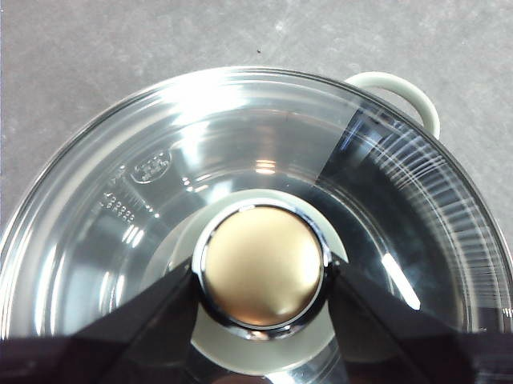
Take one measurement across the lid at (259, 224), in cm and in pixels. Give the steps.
Actual span ≈ 23.6 cm
Opposite edges: (11, 222), (496, 227)
Span in pixels = √((496 − 11)² + (227 − 222)²) = 485 px
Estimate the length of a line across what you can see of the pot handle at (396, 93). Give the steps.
Actual span ≈ 5.6 cm
Opposite edges: (362, 72), (438, 120)
Span in pixels = √((438 − 362)² + (120 − 72)²) = 90 px
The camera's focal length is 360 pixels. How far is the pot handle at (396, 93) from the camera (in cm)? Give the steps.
Depth = focal length × actual span / span in pixels = 360 × 5.6 / 90 = 22.4 cm
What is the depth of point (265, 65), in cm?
38.2
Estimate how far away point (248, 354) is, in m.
0.123
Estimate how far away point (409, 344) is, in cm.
7.2
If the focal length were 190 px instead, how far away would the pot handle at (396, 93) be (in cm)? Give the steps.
Depth = focal length × actual span / span in pixels = 190 × 5.6 / 90 = 11.8 cm
